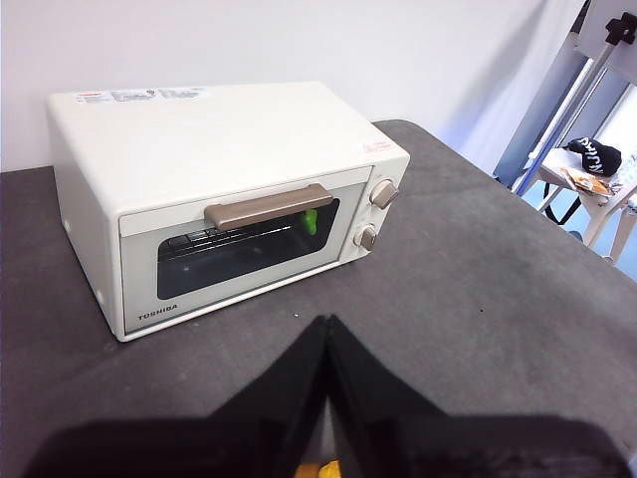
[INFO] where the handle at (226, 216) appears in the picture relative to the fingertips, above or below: above
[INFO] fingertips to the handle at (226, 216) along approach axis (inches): 11.3
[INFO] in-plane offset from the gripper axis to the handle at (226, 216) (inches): 3.6 to the left; 2.1 down
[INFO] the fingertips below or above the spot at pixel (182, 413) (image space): above
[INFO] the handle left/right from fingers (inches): 3.6 to the left
